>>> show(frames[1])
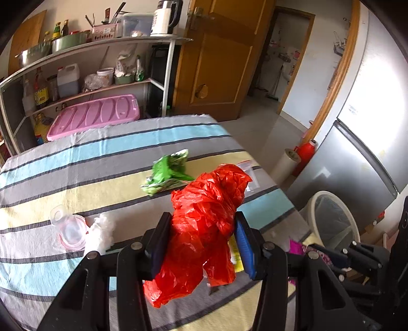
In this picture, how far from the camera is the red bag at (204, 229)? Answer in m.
about 0.090 m
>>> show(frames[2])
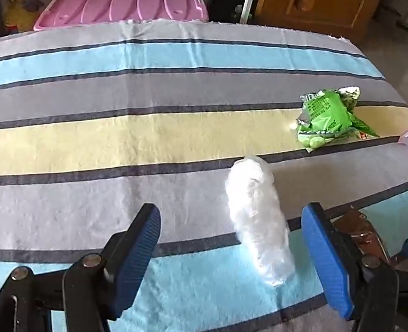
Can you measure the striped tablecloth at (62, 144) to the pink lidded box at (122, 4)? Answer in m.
about 0.723 m
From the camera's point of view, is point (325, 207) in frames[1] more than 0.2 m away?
yep
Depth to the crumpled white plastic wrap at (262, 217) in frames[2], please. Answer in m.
about 0.130 m
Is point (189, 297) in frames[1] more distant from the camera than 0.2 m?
nope
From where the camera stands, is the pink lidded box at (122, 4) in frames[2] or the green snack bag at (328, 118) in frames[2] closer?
the green snack bag
